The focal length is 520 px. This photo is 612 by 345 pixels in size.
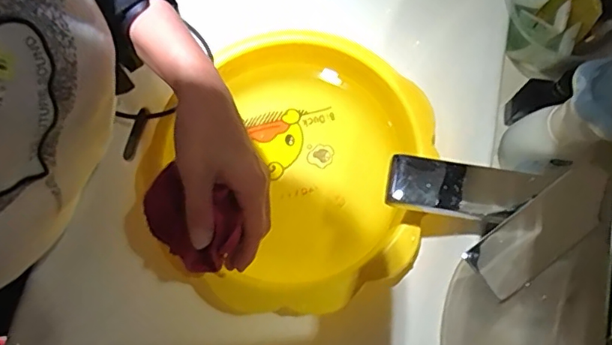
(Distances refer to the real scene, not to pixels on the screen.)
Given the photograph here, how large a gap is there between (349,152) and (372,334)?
0.663 feet

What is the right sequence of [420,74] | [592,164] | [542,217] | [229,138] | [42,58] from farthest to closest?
[420,74] > [542,217] > [592,164] > [229,138] > [42,58]

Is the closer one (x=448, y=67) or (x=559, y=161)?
(x=559, y=161)

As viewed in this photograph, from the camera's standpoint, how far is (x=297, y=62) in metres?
0.591

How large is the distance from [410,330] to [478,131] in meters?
0.226

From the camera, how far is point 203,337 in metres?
0.532

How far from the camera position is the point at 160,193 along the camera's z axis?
40.6 cm

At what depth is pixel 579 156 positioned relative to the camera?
0.485 metres

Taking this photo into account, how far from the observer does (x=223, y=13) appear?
2.344 feet

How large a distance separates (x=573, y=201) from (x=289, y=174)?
0.297 metres

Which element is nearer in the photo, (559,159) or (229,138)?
(229,138)

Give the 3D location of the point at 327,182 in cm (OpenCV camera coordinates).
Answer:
(2.5, 1.2, 59.8)

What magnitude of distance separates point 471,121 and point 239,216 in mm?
309

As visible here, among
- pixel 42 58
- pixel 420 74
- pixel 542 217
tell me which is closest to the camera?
pixel 42 58

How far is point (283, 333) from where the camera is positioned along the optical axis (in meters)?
0.545

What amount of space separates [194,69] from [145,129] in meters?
0.200

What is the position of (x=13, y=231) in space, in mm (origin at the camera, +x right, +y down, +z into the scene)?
(-187, 38, 332)

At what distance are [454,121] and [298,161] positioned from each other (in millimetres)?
184

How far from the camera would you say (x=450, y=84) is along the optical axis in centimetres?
58.9

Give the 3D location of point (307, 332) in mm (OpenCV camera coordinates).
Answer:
(1, 168, 544)

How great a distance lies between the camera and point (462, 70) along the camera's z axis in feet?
1.889

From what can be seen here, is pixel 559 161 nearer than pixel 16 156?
No

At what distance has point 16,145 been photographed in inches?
12.24
